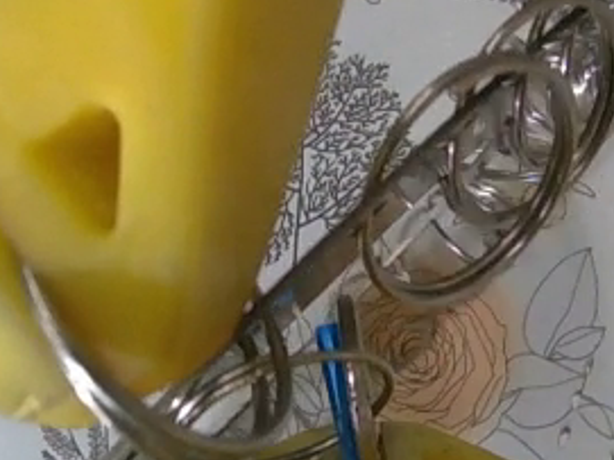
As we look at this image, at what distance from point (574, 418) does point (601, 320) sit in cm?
2.1

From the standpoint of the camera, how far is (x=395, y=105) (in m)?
0.212

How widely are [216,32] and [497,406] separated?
6.24 inches

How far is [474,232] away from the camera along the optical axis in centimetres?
18.9

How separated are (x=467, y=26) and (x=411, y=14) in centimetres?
1.5

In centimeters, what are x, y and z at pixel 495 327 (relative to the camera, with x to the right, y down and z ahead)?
(4.1, 2.1, 19.3)

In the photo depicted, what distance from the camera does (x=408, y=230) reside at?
0.188 m

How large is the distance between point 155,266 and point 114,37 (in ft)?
0.041

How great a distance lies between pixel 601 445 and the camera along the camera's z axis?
0.182m

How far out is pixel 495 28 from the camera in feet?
0.694

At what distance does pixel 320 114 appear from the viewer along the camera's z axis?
0.215 metres

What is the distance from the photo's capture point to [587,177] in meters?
0.197

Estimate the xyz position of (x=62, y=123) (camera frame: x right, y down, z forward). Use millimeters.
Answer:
(-12, -5, 45)

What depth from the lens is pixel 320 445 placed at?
0.088m

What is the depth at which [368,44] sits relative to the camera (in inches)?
8.57

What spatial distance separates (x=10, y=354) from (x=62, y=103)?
14 millimetres

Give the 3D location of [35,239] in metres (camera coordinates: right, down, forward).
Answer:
(-0.014, 0.000, 0.048)

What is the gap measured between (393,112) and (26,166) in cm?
17.1
